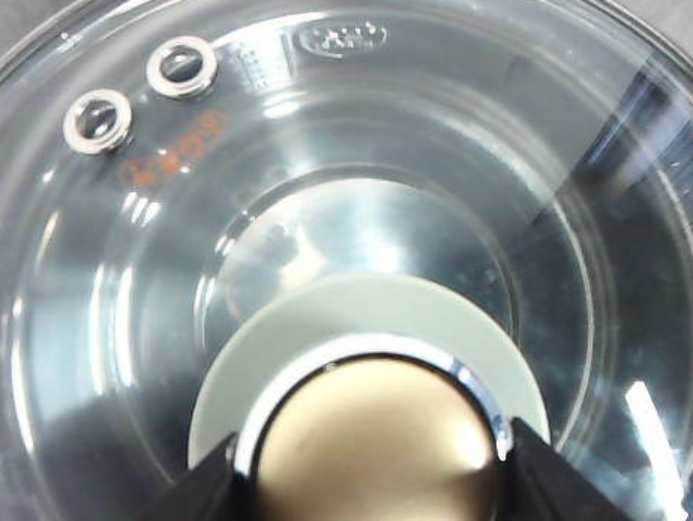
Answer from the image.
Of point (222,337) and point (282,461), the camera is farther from point (222,337).
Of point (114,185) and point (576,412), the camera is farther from point (576,412).
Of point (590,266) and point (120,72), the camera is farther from point (590,266).
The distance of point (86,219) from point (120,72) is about 5.3cm.
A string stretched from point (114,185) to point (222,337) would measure 9.5cm.
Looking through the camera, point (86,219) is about 21.2cm away.
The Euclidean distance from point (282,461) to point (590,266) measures 18.4cm.
